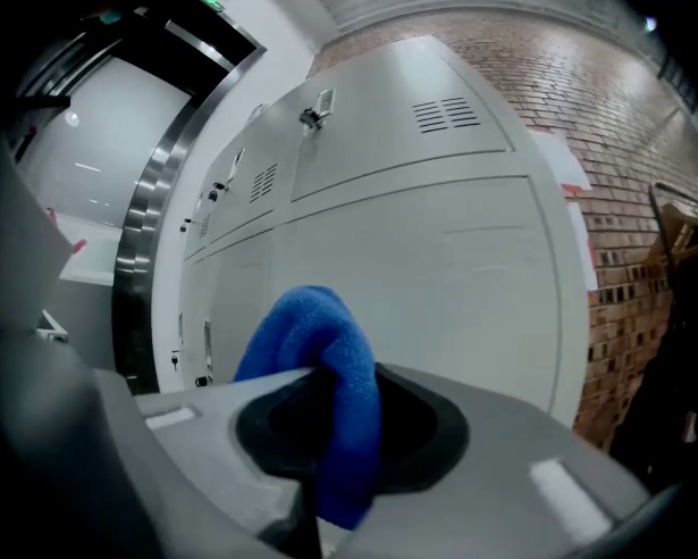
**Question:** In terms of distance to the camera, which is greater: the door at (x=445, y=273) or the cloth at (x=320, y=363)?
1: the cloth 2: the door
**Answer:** 2: the door

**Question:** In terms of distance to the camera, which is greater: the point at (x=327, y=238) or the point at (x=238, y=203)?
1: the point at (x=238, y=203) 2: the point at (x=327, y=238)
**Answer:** 1: the point at (x=238, y=203)

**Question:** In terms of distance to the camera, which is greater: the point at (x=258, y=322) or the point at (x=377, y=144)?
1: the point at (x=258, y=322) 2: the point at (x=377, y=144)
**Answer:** 1: the point at (x=258, y=322)

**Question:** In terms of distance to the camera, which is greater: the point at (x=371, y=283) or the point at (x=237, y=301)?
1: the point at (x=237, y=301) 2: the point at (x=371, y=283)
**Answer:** 1: the point at (x=237, y=301)

